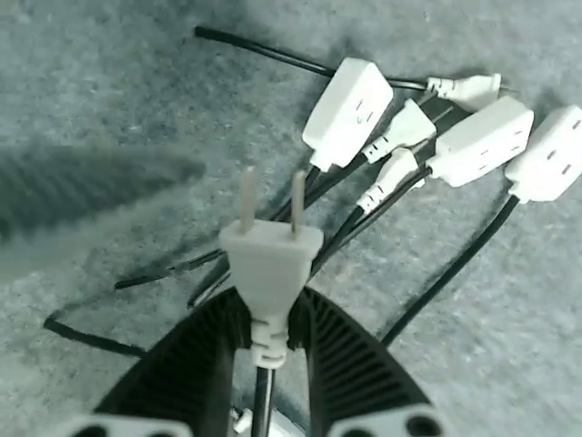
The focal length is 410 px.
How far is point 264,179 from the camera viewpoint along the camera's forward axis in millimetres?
223

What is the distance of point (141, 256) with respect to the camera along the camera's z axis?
0.22m

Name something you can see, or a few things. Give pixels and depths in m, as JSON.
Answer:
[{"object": "outlet sockets", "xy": [347, 102], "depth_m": 0.200}, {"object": "grey carpet", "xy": [110, 91], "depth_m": 0.215}, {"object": "white two-prong plug", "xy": [270, 248], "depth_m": 0.109}]

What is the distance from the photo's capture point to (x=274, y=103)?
8.78 inches

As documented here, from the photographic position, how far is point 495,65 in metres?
0.23

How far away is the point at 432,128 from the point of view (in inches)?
8.69

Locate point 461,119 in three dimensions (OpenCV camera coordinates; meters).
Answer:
(0.088, -0.055, 0.229)

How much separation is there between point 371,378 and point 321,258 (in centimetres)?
13.6

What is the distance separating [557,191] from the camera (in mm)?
219

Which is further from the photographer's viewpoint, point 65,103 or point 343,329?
point 65,103

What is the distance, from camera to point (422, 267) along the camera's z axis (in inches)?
9.12

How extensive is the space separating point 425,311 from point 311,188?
9.5 cm

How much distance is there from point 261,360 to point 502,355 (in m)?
0.17

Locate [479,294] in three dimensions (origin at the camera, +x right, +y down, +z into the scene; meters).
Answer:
(0.101, 0.043, 0.236)

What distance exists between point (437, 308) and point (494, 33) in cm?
15.8

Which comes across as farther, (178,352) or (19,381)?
(19,381)

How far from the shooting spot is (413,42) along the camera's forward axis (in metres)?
0.23
